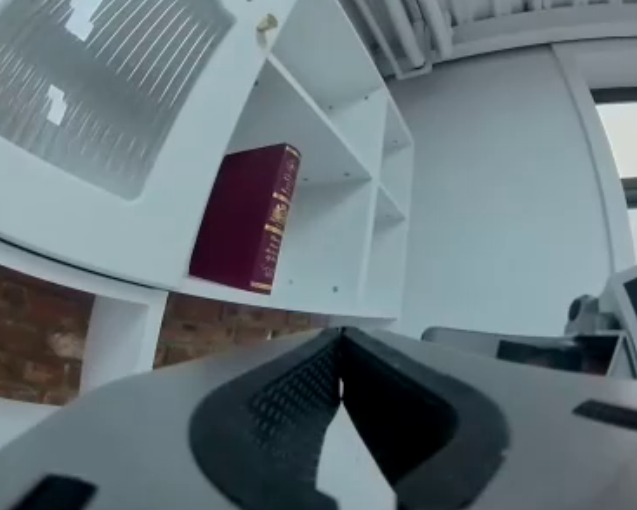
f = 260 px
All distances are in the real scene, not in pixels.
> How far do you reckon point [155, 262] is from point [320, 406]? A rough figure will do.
7in
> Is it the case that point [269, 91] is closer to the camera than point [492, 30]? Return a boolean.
True
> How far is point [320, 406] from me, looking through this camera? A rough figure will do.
4in
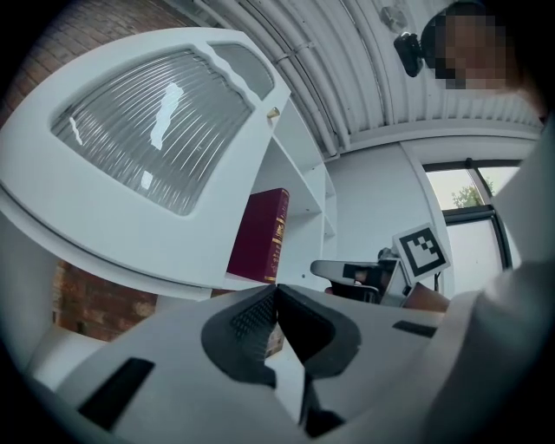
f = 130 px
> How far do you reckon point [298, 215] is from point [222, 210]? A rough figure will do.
19in
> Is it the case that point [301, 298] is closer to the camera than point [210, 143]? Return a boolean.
True
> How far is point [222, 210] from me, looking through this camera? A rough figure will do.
6in
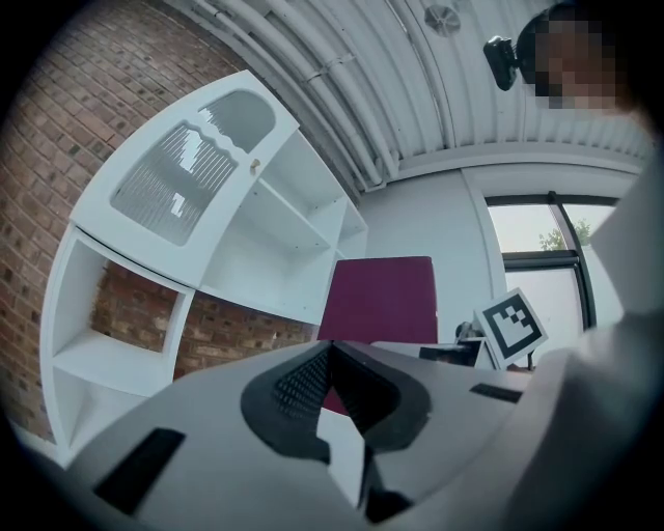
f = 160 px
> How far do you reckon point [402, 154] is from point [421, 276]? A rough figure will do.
66in
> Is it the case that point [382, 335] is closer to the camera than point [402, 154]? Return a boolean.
True
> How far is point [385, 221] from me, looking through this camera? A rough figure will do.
52in
